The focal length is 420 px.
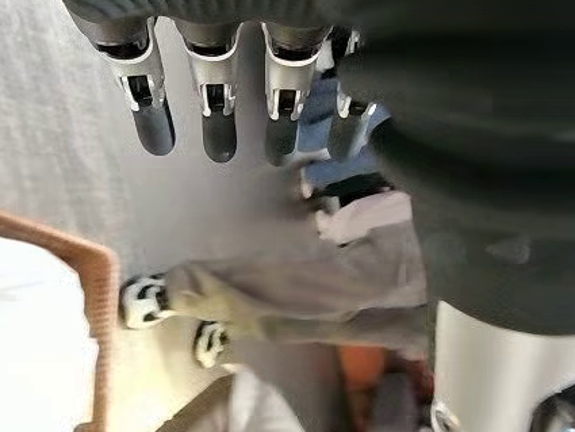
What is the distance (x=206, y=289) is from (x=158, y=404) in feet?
0.861

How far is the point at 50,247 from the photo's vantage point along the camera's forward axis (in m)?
0.428

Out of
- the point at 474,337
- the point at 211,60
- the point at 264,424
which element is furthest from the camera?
the point at 264,424

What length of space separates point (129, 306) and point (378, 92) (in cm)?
83.1

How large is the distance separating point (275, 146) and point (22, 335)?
0.710 ft

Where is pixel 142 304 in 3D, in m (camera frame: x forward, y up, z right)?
(0.816, -0.177, -0.289)

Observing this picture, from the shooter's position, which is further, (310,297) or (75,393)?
(310,297)

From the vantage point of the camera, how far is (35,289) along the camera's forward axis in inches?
11.28

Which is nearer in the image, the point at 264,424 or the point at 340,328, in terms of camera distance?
the point at 264,424

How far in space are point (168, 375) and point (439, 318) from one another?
95.1 centimetres

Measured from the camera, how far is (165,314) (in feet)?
2.840

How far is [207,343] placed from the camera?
1060mm

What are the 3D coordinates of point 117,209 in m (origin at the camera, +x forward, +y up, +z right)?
(0.923, 0.015, -0.383)

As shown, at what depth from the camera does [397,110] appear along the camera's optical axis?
6.7 cm

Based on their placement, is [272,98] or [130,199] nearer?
[272,98]

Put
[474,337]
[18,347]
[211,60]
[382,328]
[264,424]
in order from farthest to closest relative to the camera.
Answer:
[382,328], [264,424], [18,347], [211,60], [474,337]

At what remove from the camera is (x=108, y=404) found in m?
0.415

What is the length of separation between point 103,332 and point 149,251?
0.562m

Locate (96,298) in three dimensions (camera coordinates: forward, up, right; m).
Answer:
(0.459, -0.094, -0.217)

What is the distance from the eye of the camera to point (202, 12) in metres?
0.088

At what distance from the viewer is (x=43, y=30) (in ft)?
2.864

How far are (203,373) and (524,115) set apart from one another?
3.681 feet

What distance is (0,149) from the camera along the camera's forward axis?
0.672 meters
